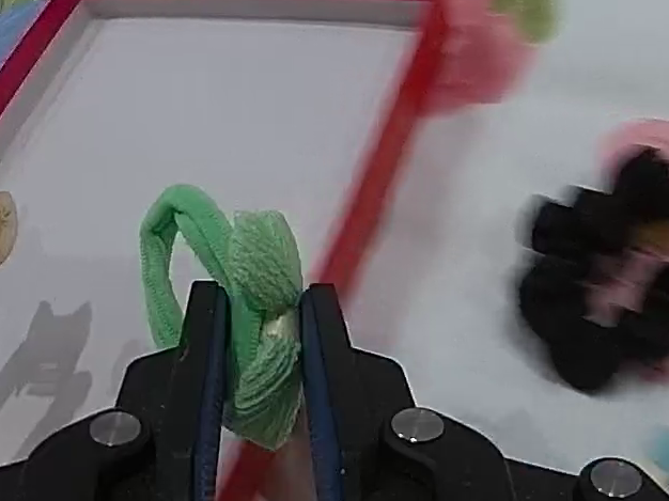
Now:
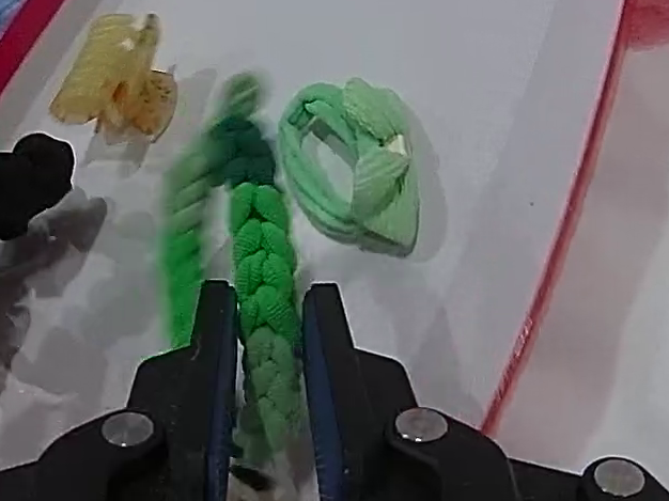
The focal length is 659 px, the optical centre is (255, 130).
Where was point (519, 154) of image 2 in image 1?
[333, 206]
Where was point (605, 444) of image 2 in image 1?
hidden
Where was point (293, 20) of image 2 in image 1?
[180, 112]
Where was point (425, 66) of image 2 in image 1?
[271, 144]
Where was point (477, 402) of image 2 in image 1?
hidden
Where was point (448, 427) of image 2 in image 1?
on the gripper
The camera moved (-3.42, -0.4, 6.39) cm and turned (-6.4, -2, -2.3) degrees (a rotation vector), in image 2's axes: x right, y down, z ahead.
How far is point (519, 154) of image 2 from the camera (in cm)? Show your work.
Match in image 1: (333, 206)
Lens distortion: too large to triangulate
Depth by eye ≈ 16.0 cm
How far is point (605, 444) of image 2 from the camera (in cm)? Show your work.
Match in image 1: hidden, so can't triangulate
Depth by eye ≈ 11.5 cm
